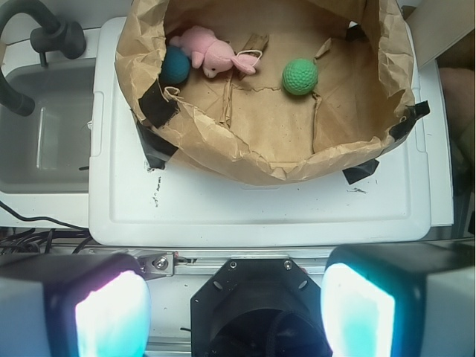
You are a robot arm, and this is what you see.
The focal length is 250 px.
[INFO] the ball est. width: 3.9 centimetres
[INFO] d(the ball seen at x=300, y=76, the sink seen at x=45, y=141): 35.3 centimetres
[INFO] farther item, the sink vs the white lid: the sink
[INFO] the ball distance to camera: 26.2 centimetres
